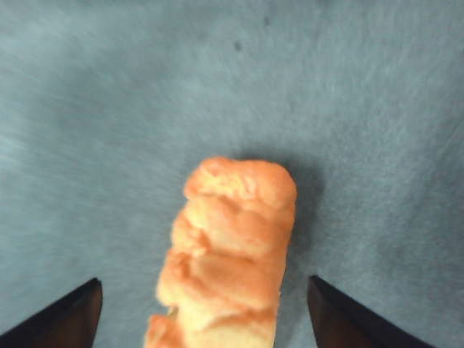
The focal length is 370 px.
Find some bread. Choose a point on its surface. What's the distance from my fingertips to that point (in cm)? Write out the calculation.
Where the fingertips would meet: pixel (207, 289), depth ≈ 12.3 cm
Bread: pixel (222, 271), depth ≈ 15.7 cm
Ahead = object depth − fingertip depth = 15.7 − 12.3 = 3.4 cm
Right of the fingertips ≈ 0.7 cm
Down from the fingertips ≈ 0.1 cm
Total distance = √(ahead² + right² + down²) = √(3.4² + 0.7² + 0.1²) = 3.5 cm
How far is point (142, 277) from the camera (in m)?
0.215
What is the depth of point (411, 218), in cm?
18.3
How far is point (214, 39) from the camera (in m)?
0.237
